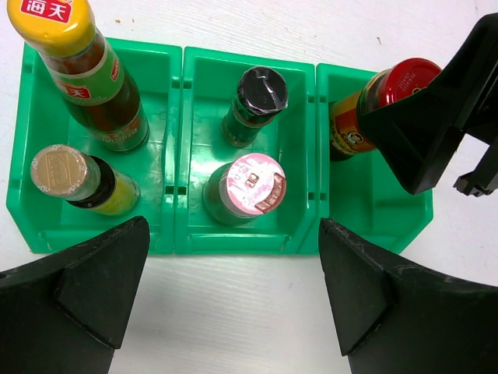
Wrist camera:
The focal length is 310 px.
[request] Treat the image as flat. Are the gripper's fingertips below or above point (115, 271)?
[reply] above
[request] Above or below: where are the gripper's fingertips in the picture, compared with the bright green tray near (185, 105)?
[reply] below
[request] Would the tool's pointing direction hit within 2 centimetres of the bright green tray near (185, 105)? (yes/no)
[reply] no
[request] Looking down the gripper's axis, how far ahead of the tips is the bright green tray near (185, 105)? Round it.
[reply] 13 centimetres
